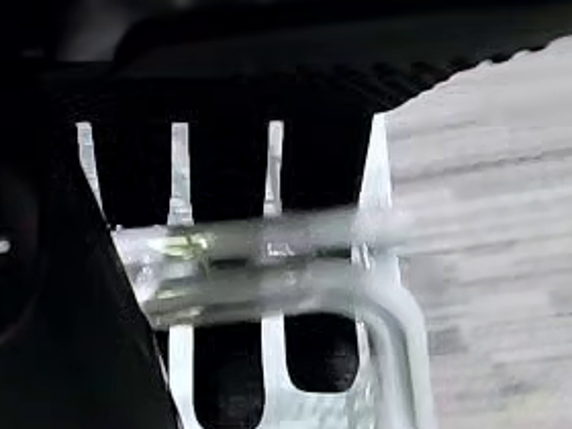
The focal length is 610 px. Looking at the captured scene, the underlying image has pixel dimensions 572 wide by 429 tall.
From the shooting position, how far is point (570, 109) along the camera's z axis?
2.842 ft

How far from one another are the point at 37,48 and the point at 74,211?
1.6 cm

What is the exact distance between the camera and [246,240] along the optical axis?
0.348 ft

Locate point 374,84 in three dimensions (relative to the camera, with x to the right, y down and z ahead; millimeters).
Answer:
(9, -14, 75)

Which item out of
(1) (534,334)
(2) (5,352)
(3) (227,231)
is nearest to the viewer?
(2) (5,352)

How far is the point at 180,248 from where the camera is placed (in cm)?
10.3

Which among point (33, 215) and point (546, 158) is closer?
point (33, 215)

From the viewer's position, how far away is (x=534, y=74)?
0.909m

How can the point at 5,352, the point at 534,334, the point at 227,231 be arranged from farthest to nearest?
1. the point at 534,334
2. the point at 227,231
3. the point at 5,352

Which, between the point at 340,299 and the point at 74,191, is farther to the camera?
the point at 340,299

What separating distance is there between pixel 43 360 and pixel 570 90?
36.39 inches

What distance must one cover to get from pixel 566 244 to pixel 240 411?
2.257 ft

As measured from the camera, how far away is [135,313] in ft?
0.235

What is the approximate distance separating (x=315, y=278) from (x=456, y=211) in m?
0.700

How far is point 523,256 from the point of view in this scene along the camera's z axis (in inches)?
29.05

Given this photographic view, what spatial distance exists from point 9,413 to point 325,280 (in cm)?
6.2

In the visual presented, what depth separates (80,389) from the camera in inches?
2.47

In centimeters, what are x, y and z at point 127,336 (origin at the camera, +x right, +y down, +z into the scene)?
(-1.8, 1.4, 6.9)

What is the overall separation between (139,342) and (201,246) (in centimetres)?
3.4

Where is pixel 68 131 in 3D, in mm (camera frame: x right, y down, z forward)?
(-23, -9, 65)

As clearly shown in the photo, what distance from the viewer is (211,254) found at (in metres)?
0.104

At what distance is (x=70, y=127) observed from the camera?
0.217 ft
